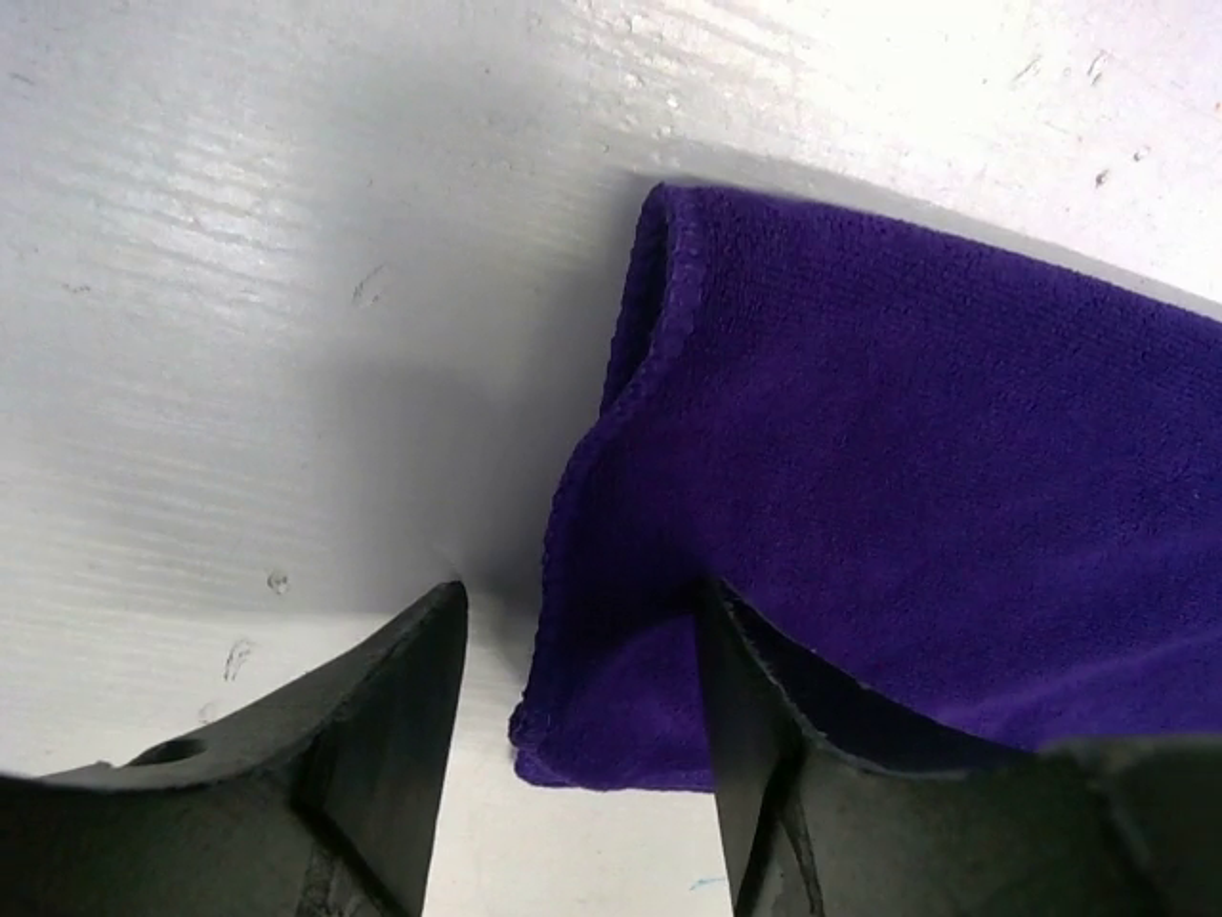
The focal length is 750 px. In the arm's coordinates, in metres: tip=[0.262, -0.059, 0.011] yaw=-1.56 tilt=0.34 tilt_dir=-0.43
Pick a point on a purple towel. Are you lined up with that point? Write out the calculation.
Purple towel: pixel (940, 447)
Where the gripper would land: (582, 587)
Gap right in the picture ≈ 0.070 m
Gap up in the picture ≈ 0.027 m
Picture right, in the arm's axes = (cos(yaw), sin(yaw)) = (cos(-1.56), sin(-1.56)) = (0.011, -1.000)
Picture up, in the arm's axes = (-sin(yaw), cos(yaw)) = (1.000, 0.011)
Move = gap right × picture right + gap up × picture up = 0.070 × (0.011, -1.000) + 0.027 × (1.000, 0.011) = (0.028, -0.070) m
New position = tip + move = (0.262, -0.059) + (0.028, -0.070) = (0.290, -0.129) m
Distance to move = √(0.028² + (-0.070)²) = 0.075 m
Lined up (within 0.02 m)? 0.075 ≥ 0.02, so no
